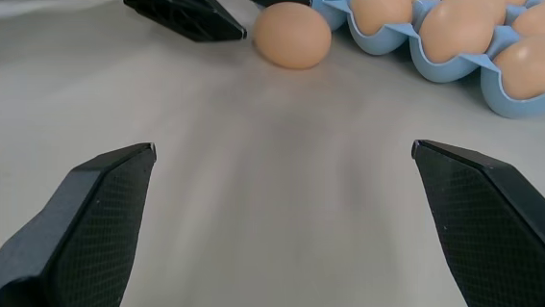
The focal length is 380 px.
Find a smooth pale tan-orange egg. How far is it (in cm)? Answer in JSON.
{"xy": [290, 32], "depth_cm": 23.2}
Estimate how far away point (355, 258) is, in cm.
14.8
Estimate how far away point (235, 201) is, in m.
0.165
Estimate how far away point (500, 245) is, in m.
0.068
